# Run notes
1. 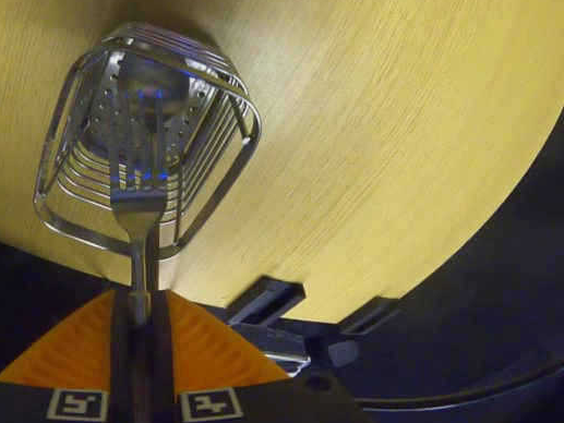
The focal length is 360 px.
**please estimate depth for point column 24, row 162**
Maybe 217 millimeters.

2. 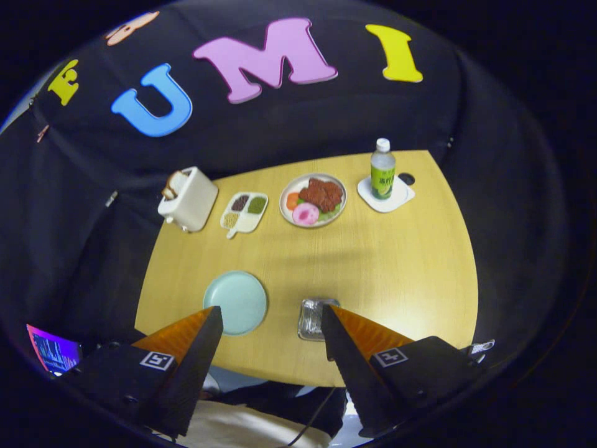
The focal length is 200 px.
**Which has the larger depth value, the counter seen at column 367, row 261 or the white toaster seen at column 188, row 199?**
The more distant is the white toaster.

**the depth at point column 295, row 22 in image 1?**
194 millimeters, roughly.

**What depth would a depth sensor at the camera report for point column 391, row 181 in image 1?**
Maybe 301 millimeters.

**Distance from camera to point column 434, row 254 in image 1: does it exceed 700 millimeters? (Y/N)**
N

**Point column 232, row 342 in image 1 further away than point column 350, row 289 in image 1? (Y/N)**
N

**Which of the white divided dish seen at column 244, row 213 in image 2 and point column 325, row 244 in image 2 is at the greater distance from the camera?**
The white divided dish seen at column 244, row 213 in image 2 is further.

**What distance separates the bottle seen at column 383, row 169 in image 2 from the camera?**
The bottle seen at column 383, row 169 in image 2 sits about 430 millimeters away.

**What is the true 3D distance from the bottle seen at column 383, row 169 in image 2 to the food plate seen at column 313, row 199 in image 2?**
About 230 millimeters.

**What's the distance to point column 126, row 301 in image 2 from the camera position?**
Close to 767 millimeters.

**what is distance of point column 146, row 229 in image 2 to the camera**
I'd say 999 millimeters.

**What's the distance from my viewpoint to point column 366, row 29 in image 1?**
207 millimeters, roughly.

